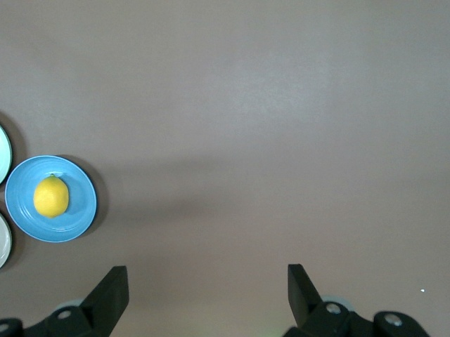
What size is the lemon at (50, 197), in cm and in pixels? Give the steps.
Real size ~ 7.6 cm
Edge pixels: (38, 184), (64, 211)
Size in pixels = sqrt((64 - 38)**2 + (211 - 184)**2) = 37 px
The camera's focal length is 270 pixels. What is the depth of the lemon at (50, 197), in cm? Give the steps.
Depth = focal length * real size / size in pixels = 270 * 7.6 / 37 = 55.5 cm
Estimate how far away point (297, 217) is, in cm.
62.7
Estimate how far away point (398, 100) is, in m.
0.583
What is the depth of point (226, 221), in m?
0.627
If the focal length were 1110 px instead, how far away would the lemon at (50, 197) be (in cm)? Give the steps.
Depth = focal length * real size / size in pixels = 1110 * 7.6 / 37 = 228.0 cm
